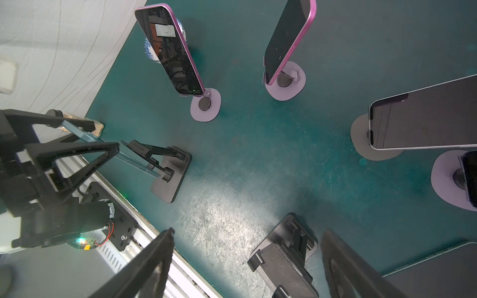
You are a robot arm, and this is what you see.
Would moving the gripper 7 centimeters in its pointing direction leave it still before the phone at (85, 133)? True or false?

True.

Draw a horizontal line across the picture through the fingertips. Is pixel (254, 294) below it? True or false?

True.

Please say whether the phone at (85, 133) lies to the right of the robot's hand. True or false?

False.

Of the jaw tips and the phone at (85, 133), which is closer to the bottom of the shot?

The jaw tips.

